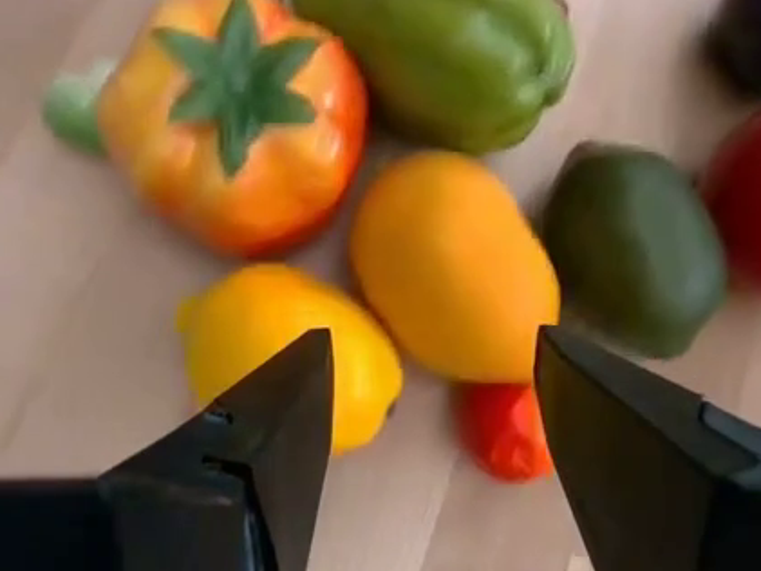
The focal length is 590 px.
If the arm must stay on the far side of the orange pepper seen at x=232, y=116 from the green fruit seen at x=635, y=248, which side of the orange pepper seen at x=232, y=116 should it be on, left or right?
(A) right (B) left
B
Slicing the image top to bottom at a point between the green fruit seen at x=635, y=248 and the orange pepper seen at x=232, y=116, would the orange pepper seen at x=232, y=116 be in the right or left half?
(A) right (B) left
B
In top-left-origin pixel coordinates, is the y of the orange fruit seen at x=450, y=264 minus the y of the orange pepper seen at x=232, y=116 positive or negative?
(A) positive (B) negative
A
